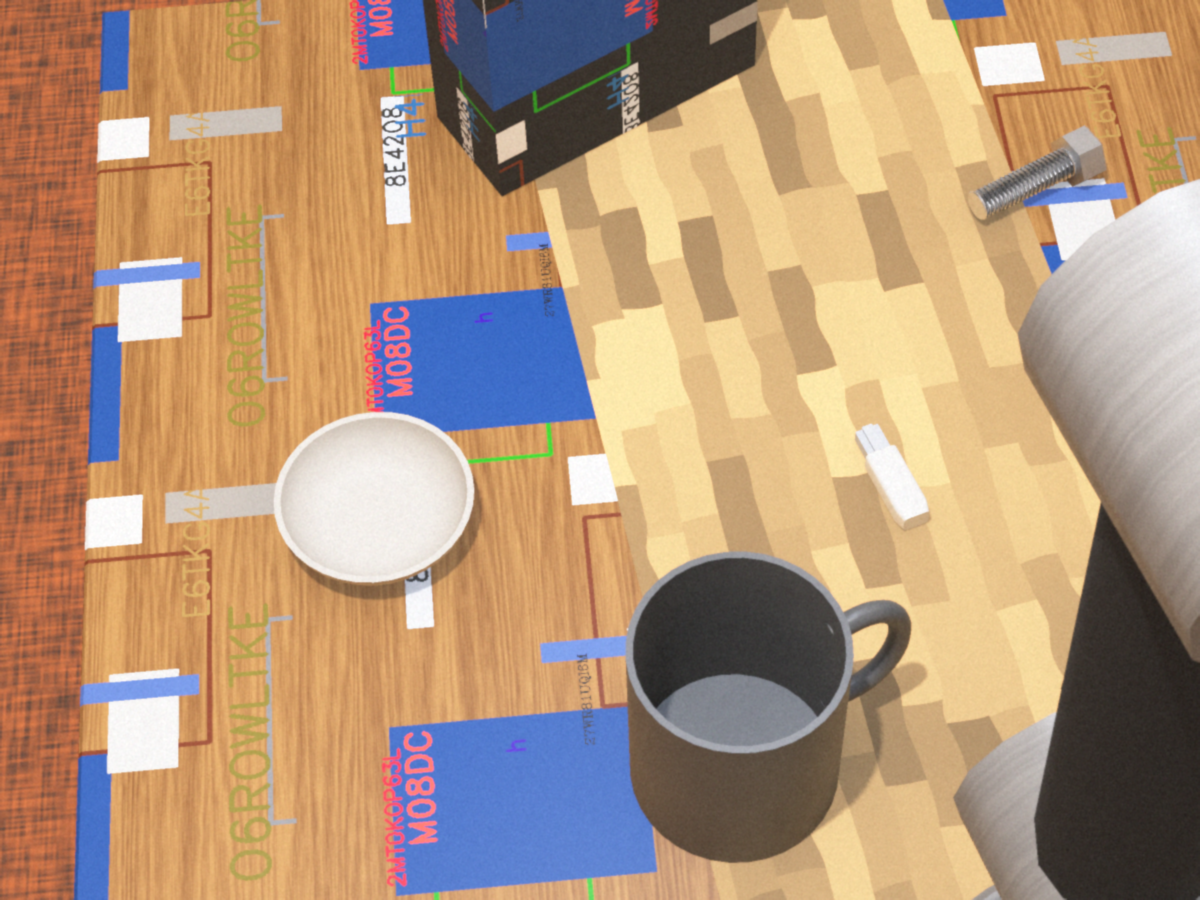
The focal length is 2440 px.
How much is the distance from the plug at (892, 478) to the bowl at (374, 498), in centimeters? I'd say 24.2 centimetres.
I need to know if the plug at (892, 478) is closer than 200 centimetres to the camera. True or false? true
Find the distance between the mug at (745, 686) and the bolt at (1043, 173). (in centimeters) It's about 31.9 centimetres.
